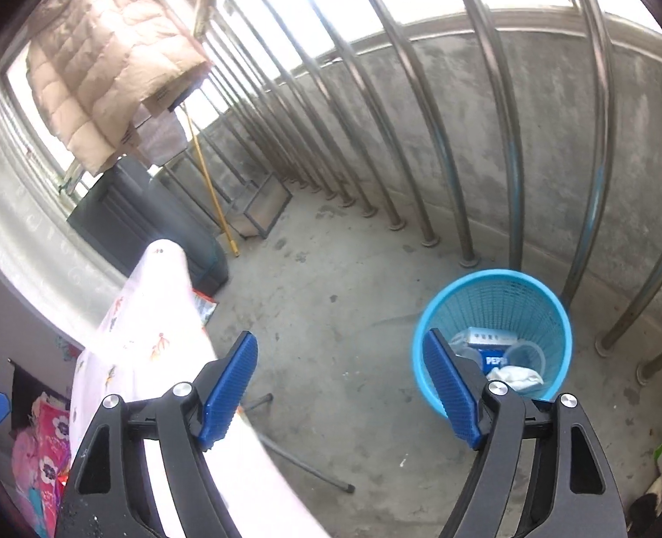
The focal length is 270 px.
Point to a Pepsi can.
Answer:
(495,361)

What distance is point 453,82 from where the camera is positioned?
400 millimetres

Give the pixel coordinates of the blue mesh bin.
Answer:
(493, 330)

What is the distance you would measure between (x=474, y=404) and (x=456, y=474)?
1.677 ft

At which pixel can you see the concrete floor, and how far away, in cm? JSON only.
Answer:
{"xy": [334, 308], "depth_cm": 78.3}

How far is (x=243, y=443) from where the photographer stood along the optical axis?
0.611ft

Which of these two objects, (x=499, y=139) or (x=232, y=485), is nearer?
(x=232, y=485)

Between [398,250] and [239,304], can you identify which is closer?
[398,250]

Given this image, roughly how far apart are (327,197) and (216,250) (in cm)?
56.4

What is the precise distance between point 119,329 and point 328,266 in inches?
26.18

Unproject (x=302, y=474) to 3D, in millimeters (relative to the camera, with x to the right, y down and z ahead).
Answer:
(-74, 502, 514)

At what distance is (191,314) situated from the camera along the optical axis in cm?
34.6

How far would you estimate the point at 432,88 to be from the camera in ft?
1.494

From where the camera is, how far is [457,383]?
0.236ft

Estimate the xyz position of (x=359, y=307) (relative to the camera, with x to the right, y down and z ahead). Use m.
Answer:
(0.079, 0.106, 0.741)

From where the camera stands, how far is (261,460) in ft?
0.581

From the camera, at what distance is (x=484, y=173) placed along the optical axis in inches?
20.99

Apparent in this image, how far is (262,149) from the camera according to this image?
1.412m

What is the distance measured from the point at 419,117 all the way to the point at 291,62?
411 millimetres

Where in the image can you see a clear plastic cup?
[525, 357]

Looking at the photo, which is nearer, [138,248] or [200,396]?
[200,396]
